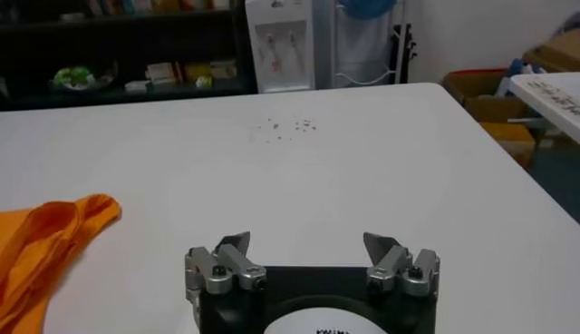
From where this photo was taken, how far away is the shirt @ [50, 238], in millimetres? 325
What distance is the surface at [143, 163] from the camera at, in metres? 0.471
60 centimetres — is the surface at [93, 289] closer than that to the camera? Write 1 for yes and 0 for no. 1
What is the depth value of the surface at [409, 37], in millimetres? 1598
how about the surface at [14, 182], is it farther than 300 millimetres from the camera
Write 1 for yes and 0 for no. 1
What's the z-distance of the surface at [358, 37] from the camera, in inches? 68.6
